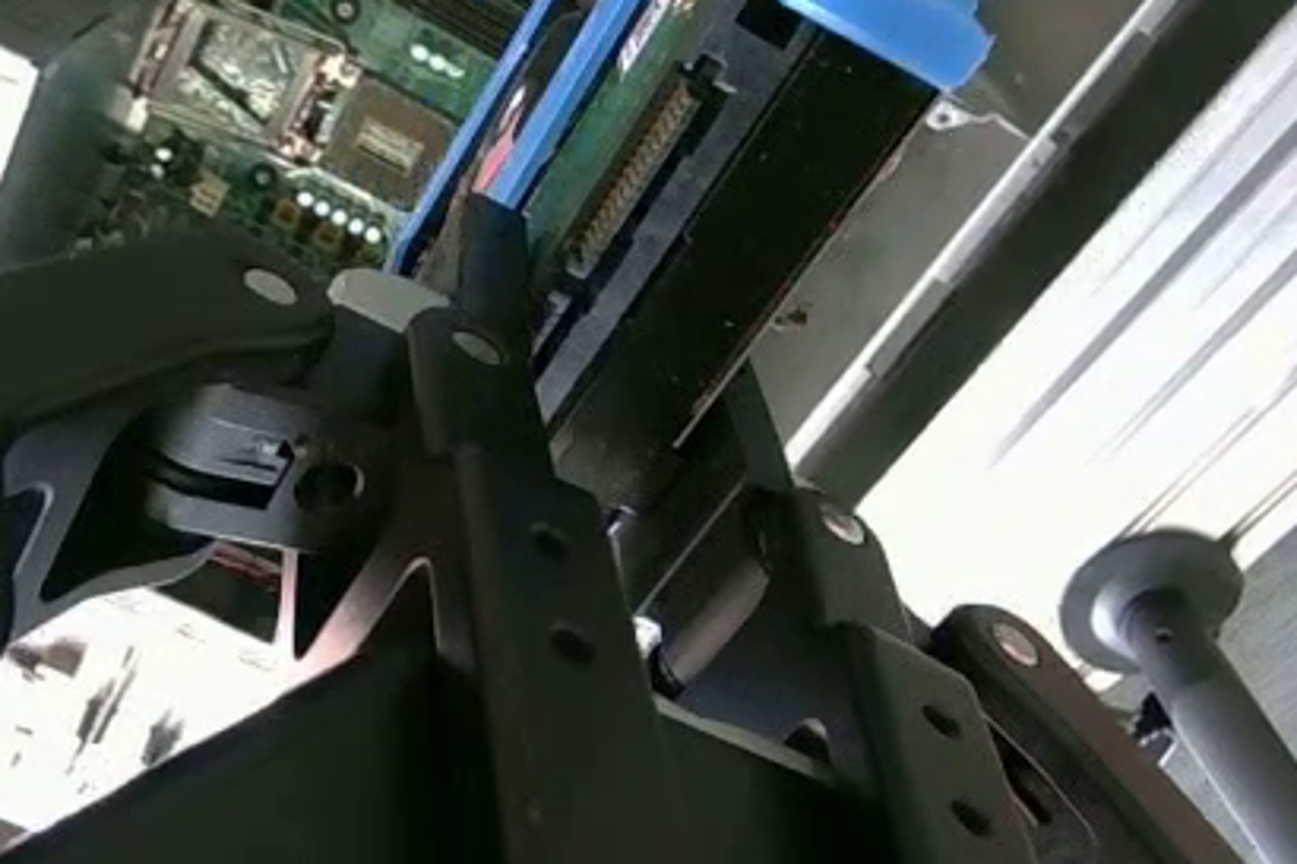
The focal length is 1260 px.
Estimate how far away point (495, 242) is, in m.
0.14
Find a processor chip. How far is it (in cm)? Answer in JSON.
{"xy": [387, 144], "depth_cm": 47.8}
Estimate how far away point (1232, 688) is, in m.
0.53
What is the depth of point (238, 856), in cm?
6.6
